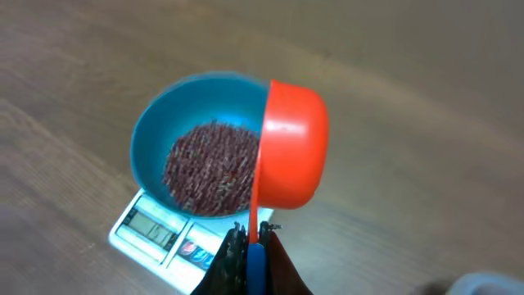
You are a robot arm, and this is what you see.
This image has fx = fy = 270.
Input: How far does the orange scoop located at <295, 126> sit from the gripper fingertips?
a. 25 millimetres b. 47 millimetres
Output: b
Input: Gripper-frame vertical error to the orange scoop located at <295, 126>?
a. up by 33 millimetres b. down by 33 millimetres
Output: a
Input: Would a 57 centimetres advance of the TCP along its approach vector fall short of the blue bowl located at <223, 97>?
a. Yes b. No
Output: b
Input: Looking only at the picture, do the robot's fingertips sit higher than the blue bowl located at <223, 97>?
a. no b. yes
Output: a
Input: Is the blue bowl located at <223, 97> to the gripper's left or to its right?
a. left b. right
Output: a
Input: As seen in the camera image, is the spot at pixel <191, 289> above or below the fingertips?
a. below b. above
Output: a
